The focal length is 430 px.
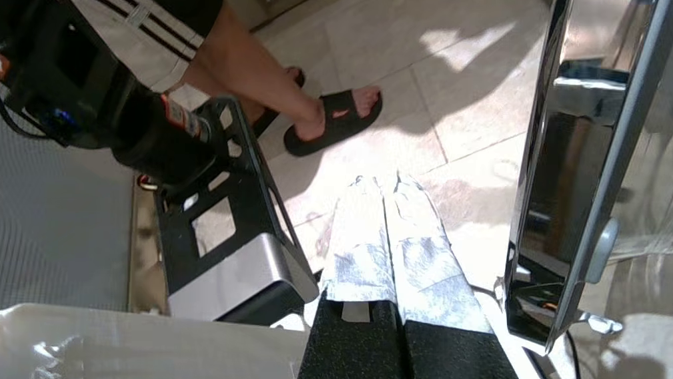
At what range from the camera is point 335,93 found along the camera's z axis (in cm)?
148.3

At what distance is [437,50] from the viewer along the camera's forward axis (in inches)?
53.58

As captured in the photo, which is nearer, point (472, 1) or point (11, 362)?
point (11, 362)

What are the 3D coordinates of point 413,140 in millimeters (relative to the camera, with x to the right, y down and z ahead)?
(214, -138, 1232)

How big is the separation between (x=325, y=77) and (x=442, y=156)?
1.903ft

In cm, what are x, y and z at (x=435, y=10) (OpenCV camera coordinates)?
(32.6, -59.2, 145.6)

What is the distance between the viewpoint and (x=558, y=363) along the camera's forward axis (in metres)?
0.837

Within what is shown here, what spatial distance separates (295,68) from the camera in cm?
159.9

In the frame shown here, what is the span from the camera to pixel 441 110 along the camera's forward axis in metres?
1.237

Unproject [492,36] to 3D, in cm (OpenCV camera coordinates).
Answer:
(45.6, -44.9, 128.6)

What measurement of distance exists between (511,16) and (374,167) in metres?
0.611

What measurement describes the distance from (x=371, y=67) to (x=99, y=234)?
3.516 feet

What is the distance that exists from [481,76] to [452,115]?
144 millimetres

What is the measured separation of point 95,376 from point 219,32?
86.8cm

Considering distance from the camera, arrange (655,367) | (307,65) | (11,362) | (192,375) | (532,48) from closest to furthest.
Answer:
(11,362) < (192,375) < (655,367) < (532,48) < (307,65)

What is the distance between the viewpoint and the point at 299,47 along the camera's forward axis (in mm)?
1696

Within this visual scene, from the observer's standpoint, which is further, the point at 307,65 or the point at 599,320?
the point at 307,65

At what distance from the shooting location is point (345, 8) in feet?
5.537

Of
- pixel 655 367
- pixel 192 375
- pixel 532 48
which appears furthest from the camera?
pixel 532 48

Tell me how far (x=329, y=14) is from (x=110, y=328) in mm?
1656

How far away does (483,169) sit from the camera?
1.089 metres

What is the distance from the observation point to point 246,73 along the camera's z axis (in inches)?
41.73
